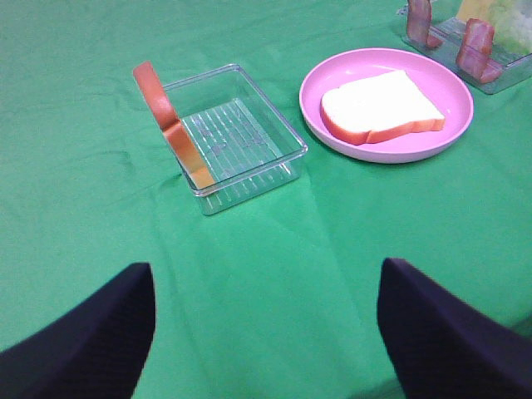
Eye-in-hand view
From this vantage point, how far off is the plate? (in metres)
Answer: 0.547 m
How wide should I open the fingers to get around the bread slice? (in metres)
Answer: 0.132 m
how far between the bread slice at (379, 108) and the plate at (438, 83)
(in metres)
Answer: 0.104 m
